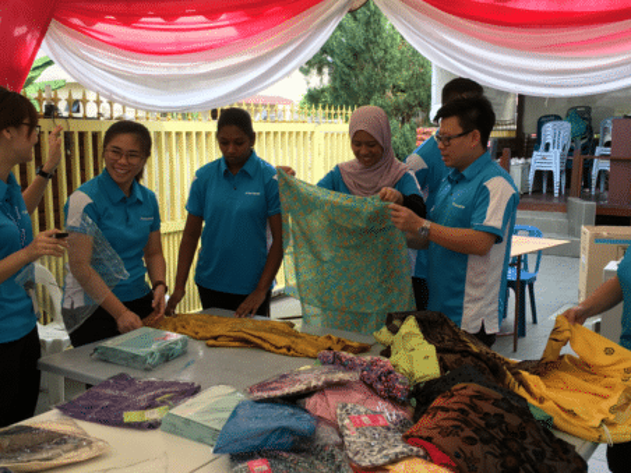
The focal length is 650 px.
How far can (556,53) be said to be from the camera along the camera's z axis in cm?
313

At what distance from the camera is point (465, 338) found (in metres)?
2.21

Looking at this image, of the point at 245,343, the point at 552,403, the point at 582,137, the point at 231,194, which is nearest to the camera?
the point at 552,403

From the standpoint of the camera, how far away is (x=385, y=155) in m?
2.94

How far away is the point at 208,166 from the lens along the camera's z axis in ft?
10.5

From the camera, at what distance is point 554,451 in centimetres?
163

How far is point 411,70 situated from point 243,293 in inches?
482

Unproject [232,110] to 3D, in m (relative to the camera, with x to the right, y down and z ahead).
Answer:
(-0.38, -0.58, 3.01)

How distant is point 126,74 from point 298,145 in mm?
3667

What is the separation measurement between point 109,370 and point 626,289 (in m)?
1.82

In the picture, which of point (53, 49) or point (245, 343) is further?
point (53, 49)

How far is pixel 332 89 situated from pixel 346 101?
0.44 meters

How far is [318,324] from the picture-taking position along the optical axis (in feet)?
9.93

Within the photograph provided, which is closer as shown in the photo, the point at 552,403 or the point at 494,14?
the point at 552,403

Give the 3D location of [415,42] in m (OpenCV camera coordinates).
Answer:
(0.54, -1.06, 3.50)

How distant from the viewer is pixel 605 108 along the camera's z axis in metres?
12.5

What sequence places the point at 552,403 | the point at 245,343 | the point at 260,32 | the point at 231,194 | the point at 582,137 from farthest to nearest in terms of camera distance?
the point at 582,137 → the point at 260,32 → the point at 231,194 → the point at 245,343 → the point at 552,403

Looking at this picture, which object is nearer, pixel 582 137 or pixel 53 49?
pixel 53 49

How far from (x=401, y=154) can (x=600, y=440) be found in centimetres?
1218

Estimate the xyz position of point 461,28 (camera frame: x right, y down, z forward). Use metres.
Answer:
(0.74, -1.06, 3.27)

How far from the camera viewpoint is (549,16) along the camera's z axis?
304 cm

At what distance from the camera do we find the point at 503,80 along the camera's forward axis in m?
3.36

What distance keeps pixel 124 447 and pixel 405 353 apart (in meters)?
0.90
